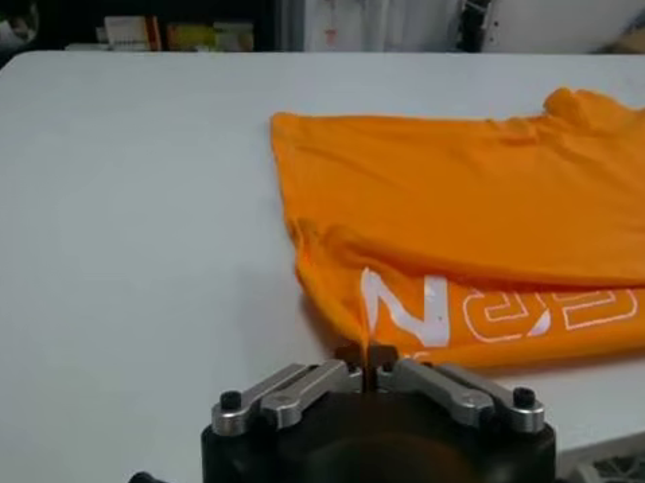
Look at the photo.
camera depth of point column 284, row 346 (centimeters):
24.7
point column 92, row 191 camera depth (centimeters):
35.3
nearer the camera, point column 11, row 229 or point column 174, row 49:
point column 11, row 229
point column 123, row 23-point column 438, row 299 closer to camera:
point column 438, row 299
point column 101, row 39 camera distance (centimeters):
161.1
